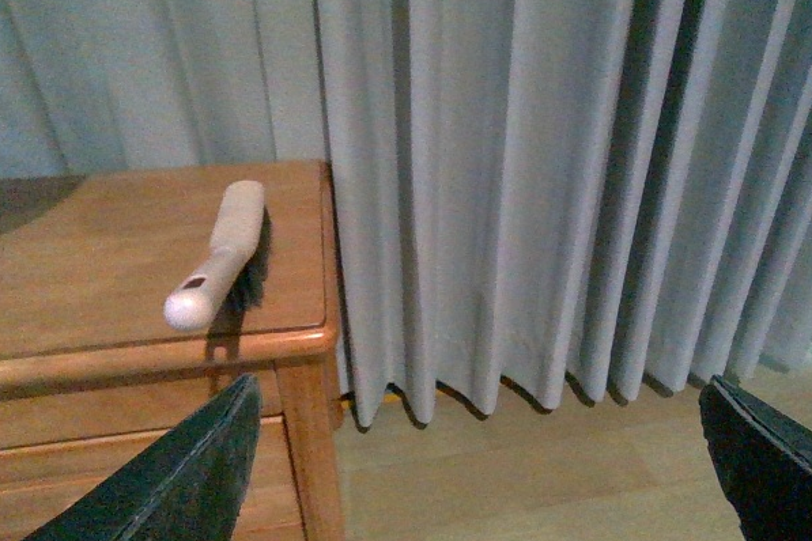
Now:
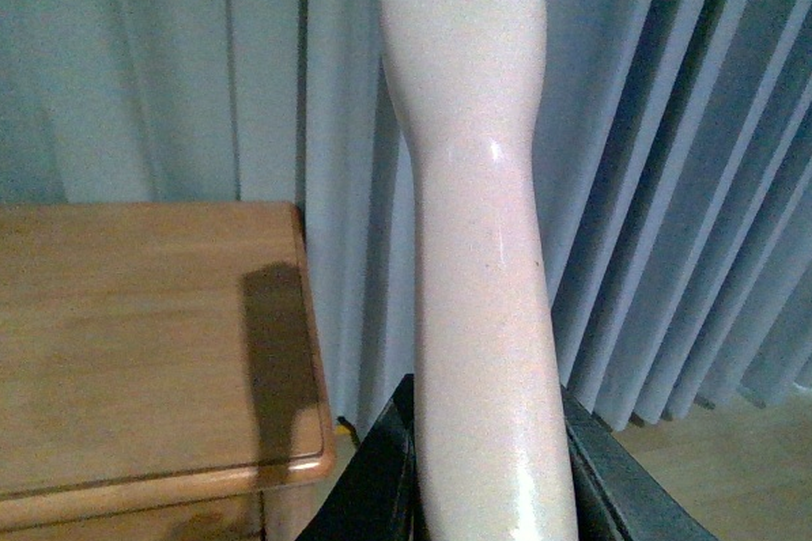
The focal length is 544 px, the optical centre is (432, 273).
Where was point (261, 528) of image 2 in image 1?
[281, 411]
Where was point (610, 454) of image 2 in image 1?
on the gripper
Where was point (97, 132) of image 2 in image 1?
[148, 101]
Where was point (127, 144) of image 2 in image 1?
[173, 111]
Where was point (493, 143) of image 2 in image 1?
out of view
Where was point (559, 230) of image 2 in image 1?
[583, 172]
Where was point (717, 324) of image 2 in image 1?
[773, 274]
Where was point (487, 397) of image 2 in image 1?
out of view
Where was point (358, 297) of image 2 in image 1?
[393, 254]
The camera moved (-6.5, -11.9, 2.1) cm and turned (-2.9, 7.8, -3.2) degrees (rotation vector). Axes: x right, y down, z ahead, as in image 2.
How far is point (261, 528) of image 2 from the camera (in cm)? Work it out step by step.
In image 1: (281, 411)
Lens distortion: small
With the camera's turn undone = (281, 411) rotated by (2.9, -7.8, 3.2) degrees = (193, 377)
Shift in y = 377 − 528 = -151 px
Pixels from centre = 377 − 273 = 104 px
Depth = (focal length × move down − pixels from centre × move ahead) ÷ shift = (544 × (-11.9) − 104 × 2.1) ÷ (-151) = (-6473.6 − 218.4) ÷ (-151) = -6692 ÷ (-151) = 44.3 cm
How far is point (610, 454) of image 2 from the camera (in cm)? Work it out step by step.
In image 1: it moves with the camera, so can't triangulate
Depth ≈ 7.6 cm
